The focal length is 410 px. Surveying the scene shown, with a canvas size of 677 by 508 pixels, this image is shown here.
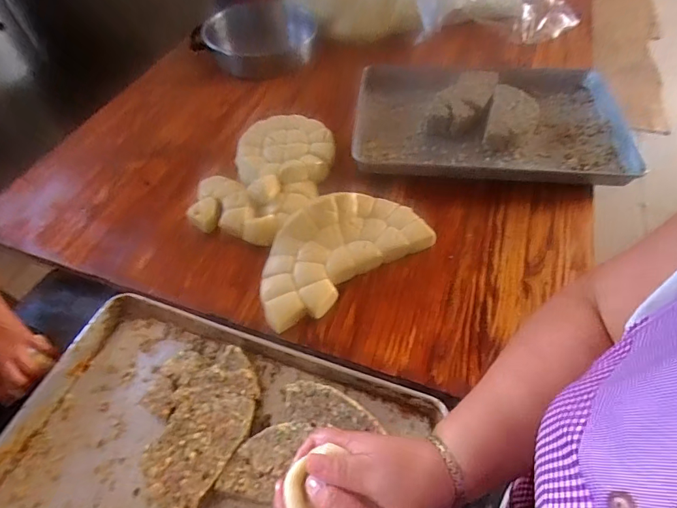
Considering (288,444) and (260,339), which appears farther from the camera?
(260,339)

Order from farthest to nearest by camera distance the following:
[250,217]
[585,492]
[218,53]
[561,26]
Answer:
[561,26] → [218,53] → [250,217] → [585,492]

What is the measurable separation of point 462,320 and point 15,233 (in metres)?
0.89

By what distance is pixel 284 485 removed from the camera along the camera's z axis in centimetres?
34.3

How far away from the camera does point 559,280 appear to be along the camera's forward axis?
2.427 feet

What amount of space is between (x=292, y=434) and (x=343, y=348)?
0.500ft

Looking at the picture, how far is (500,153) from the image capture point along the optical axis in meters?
0.95

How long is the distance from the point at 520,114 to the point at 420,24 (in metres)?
0.53

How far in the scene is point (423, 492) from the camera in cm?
31.3

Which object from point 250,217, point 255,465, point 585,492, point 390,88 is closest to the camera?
point 585,492

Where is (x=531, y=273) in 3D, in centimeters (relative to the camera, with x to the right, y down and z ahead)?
(35.1, 3.6, 74.6)

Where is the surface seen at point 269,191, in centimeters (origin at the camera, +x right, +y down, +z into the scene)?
(-14.0, -12.7, 83.8)

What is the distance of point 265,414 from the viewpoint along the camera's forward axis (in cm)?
65.2

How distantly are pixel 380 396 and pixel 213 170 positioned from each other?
60.0cm

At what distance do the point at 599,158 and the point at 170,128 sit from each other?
3.423ft

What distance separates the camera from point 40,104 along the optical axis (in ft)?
6.54

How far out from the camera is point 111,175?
3.037 feet

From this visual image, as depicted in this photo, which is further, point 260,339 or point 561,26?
point 561,26

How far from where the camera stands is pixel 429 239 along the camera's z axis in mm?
769

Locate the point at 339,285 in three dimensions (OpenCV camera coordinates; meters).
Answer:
(0.001, 0.055, 0.727)

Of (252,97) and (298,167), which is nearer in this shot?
(298,167)

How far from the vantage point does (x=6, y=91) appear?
191.9 centimetres

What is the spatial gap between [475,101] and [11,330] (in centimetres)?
104.5
